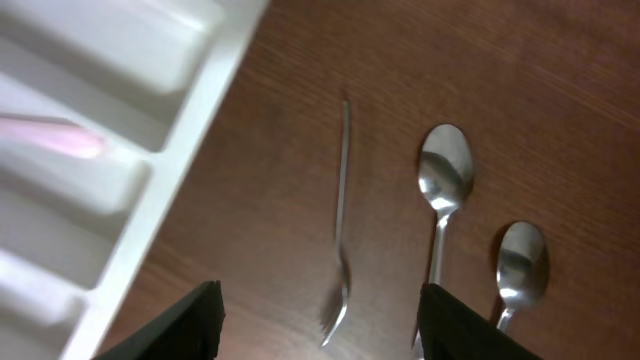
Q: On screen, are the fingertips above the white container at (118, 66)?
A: no
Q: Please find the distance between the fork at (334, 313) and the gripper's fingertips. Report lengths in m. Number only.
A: 0.188
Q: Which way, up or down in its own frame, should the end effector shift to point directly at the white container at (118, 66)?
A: up
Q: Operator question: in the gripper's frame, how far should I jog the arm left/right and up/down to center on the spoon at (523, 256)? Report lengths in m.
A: right: 0.165, down: 0.093
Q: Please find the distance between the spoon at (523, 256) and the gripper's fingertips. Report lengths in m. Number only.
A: 0.235
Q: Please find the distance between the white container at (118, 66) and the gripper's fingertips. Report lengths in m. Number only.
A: 0.241
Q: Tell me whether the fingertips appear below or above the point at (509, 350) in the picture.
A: above
